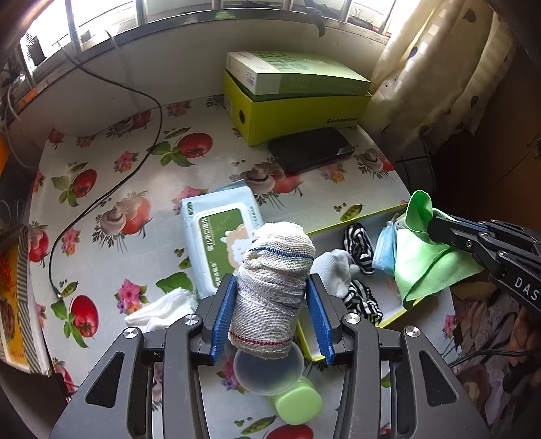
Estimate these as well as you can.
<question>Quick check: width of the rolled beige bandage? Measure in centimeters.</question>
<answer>About 3.8 cm.</answer>
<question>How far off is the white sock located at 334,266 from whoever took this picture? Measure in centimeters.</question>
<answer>About 22.5 cm.</answer>
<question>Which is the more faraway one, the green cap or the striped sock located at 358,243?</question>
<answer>The striped sock.</answer>
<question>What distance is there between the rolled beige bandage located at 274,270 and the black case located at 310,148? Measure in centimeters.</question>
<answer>About 31.0 cm.</answer>
